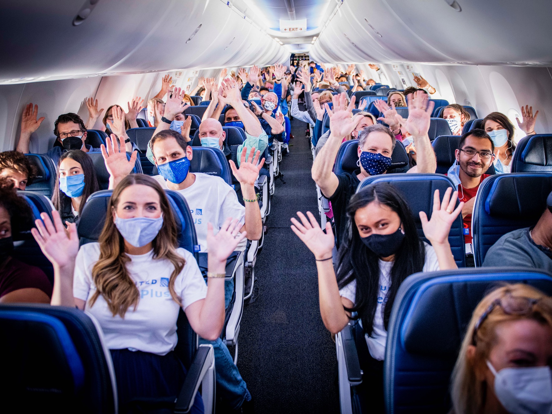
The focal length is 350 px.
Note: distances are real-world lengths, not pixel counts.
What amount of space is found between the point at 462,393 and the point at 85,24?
150 inches

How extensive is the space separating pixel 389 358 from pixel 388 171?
2.26 metres

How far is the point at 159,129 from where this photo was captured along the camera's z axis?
3.87m

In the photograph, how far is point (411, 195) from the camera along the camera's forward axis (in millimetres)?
2086

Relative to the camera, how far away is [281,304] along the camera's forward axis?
3361 millimetres

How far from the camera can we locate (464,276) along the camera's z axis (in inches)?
46.4

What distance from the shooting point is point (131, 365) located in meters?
1.56

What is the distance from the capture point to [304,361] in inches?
106

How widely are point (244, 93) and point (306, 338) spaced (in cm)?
756

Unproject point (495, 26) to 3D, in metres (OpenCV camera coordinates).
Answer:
(2.01, -1.66, 3.17)

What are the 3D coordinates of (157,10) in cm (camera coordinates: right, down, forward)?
(-144, -240, 426)

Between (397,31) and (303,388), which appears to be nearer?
(303,388)

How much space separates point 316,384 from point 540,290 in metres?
1.75

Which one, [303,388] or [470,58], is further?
[470,58]

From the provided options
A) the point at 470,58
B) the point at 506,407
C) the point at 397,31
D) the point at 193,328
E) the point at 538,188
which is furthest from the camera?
the point at 397,31

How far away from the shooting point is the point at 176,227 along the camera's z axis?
1.82 m

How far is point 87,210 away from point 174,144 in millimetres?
791

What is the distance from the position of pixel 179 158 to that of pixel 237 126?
2814mm

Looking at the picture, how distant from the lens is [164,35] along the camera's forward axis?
519 centimetres

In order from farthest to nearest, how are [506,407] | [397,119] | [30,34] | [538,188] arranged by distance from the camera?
[397,119] > [30,34] > [538,188] > [506,407]

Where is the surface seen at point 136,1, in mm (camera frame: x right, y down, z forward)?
(-1439, -2120, 3610)

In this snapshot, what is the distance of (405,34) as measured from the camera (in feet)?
18.6

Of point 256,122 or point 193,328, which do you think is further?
point 256,122
